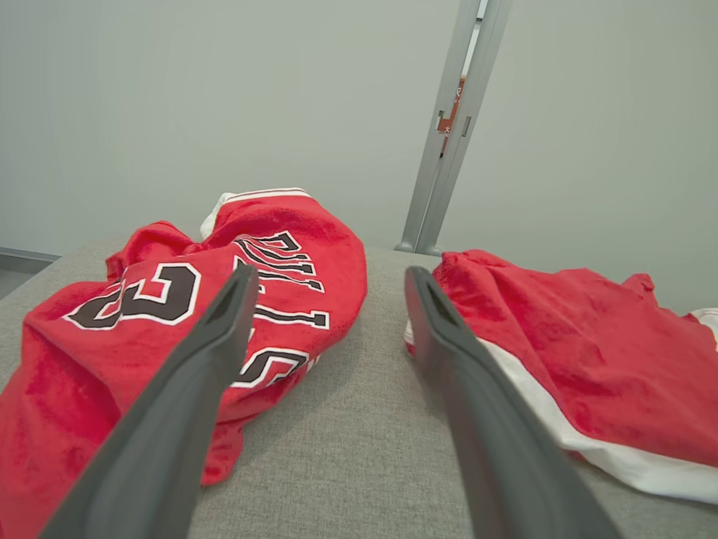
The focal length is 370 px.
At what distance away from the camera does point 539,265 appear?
0.811 metres

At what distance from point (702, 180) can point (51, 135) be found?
128.6cm

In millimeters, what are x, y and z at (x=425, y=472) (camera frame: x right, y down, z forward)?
(38, 116, 214)

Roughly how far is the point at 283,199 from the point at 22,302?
0.248 m

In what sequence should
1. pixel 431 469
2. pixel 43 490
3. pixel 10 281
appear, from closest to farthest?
pixel 43 490 → pixel 431 469 → pixel 10 281

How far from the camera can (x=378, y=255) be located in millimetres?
439

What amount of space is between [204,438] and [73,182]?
909 millimetres

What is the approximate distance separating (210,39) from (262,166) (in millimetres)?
237

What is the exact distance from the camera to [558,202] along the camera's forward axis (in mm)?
745

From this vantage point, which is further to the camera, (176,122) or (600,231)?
(600,231)

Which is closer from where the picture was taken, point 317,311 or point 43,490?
point 43,490

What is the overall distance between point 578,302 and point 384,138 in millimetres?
495

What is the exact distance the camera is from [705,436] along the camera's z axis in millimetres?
216

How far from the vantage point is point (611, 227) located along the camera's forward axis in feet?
2.522

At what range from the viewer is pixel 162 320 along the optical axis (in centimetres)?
18.3

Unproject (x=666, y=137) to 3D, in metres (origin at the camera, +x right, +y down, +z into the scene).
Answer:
(0.551, -0.237, 0.682)

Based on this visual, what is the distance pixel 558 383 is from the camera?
0.251 m

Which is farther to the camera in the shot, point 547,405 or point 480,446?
point 547,405

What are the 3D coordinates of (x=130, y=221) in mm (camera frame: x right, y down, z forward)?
(-513, -109, 768)

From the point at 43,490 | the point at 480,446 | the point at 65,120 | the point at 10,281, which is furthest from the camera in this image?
the point at 10,281

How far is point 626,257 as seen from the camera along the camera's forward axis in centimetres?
80.0

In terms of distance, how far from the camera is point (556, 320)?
255 millimetres

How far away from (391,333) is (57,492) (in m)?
0.232
